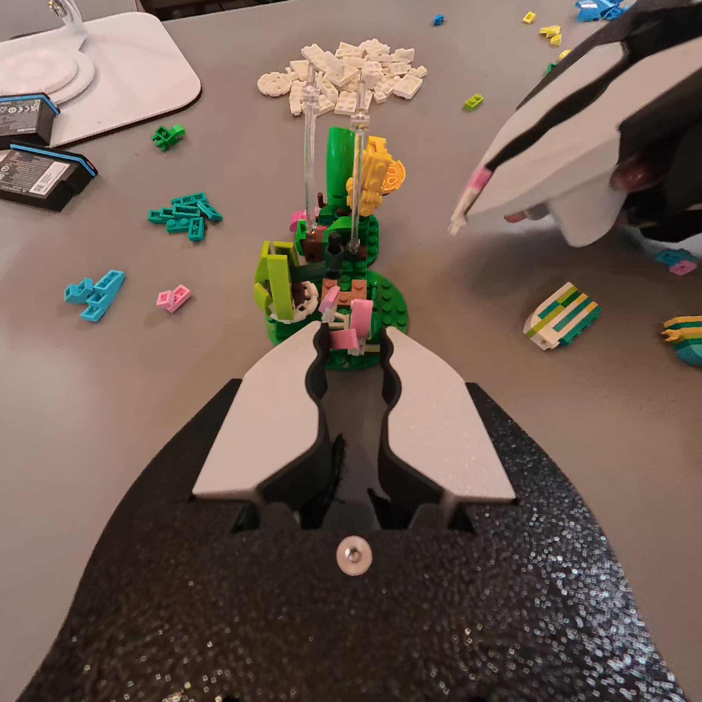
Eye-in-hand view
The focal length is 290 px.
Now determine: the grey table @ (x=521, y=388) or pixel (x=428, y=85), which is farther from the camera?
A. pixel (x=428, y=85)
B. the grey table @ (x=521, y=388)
A
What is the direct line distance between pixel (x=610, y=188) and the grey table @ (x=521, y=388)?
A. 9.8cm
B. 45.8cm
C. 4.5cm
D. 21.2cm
A
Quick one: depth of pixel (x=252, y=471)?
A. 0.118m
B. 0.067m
B
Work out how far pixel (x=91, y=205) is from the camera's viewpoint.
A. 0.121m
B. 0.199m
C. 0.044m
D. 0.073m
B
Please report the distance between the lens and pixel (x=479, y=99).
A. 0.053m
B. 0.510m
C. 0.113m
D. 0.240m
D
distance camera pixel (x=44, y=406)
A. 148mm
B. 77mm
A
